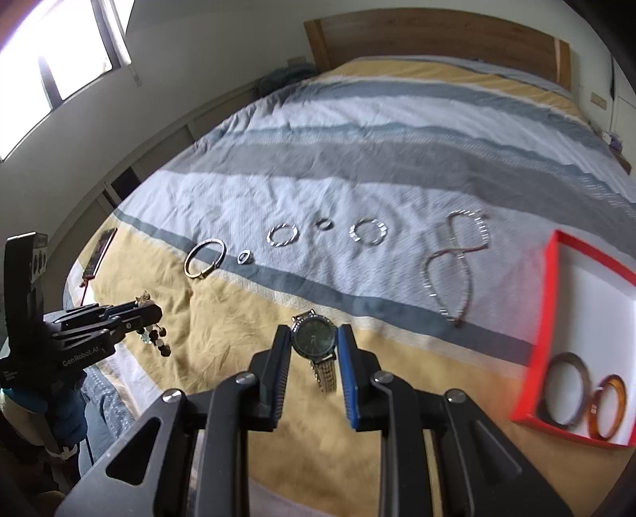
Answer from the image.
From the camera's point of view, which is nearer: the surface at [369, 199] or the surface at [244, 394]?
Answer: the surface at [244, 394]
How far from the camera would you say the surface at [341, 76] is (m)?
Answer: 1.003 m
Please report the distance between the lens and the surface at [415, 370]. Give it in m.
Answer: 0.169 m
